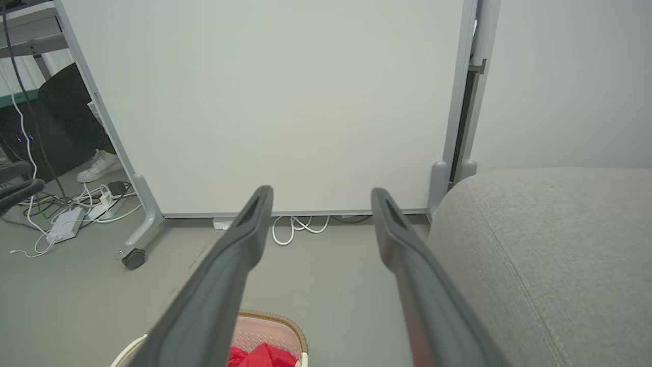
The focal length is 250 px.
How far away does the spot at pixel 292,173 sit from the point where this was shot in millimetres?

765 millimeters

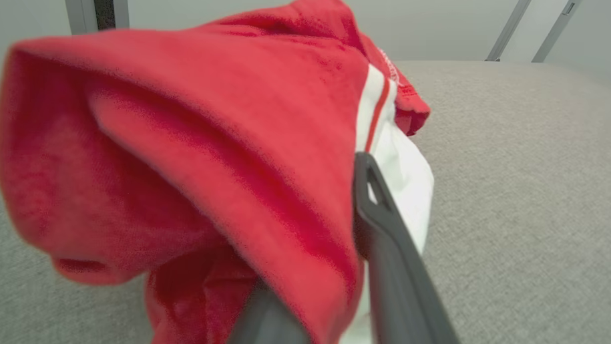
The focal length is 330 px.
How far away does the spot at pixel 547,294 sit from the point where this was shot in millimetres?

167 millimeters

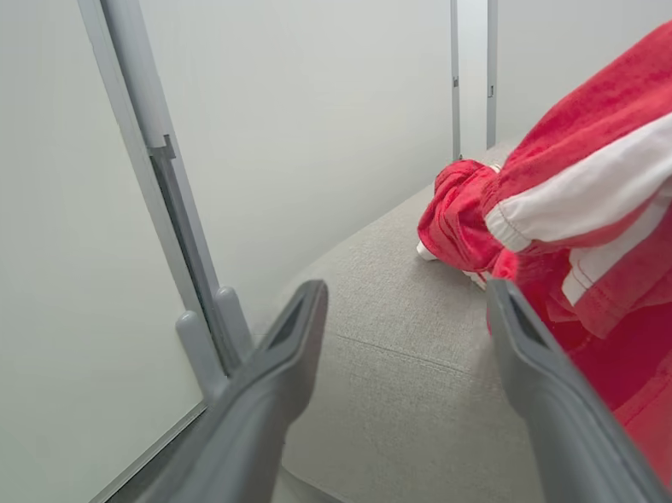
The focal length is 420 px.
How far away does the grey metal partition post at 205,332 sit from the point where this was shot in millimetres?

756 millimeters

